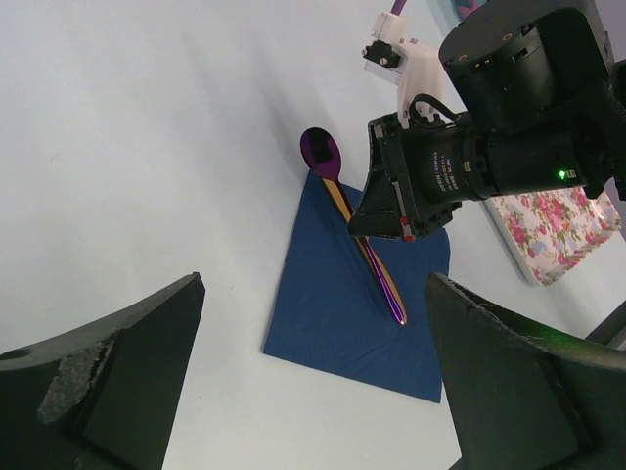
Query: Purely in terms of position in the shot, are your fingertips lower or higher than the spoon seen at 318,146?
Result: Lower.
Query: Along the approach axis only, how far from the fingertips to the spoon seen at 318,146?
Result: About 0.257 m.
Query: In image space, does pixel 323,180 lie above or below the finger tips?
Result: Above.
